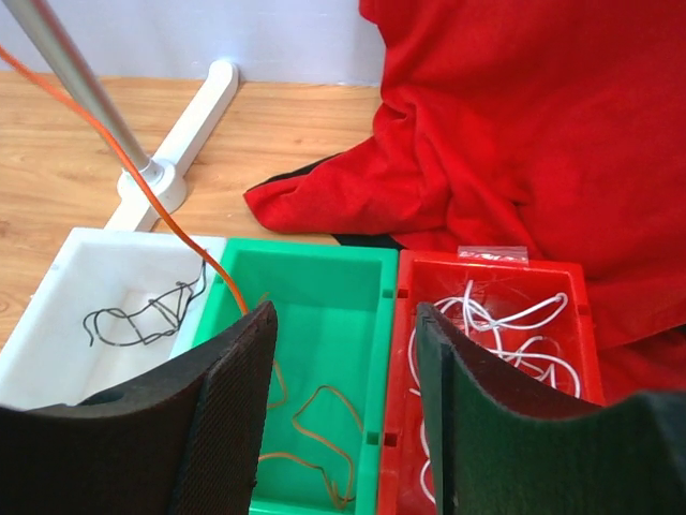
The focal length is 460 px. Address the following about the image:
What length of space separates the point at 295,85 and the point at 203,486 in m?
0.525

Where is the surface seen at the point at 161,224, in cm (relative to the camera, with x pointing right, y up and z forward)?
(-17.2, 3.1, 44.6)

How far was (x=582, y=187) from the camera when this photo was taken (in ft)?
0.975

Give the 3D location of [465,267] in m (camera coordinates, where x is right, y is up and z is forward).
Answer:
(0.081, -0.007, 0.299)

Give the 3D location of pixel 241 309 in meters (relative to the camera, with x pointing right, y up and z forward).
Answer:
(-0.070, -0.036, 0.327)

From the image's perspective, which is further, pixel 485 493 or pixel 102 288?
pixel 102 288

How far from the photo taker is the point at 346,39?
0.491 meters

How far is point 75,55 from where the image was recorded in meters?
0.336

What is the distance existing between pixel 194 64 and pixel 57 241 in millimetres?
259

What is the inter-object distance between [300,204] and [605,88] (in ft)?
0.788

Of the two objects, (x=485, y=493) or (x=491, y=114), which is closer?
(x=485, y=493)

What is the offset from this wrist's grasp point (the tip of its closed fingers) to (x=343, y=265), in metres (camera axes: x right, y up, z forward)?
(-0.001, 0.013, 0.169)

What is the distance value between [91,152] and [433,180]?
38.0 centimetres

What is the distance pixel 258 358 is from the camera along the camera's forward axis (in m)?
0.121

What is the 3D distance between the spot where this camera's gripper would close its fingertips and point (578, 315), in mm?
187

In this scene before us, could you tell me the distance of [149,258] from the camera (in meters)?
0.343

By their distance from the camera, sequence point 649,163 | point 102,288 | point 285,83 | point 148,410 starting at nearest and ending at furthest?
point 148,410
point 649,163
point 102,288
point 285,83

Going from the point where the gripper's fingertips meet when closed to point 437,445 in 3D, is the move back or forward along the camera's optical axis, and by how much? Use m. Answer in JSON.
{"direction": "back", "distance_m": 0.049}

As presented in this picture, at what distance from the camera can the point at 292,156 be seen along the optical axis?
0.481 m

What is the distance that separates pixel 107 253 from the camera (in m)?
0.347

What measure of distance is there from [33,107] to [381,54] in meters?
0.419

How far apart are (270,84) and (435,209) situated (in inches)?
11.52

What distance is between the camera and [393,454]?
24.0cm

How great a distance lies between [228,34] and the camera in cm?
51.5

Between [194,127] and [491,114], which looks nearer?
[491,114]

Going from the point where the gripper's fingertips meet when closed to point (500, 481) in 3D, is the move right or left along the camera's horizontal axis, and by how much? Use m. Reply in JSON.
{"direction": "right", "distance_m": 0.019}

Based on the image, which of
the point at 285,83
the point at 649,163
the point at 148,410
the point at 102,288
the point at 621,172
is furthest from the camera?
the point at 285,83
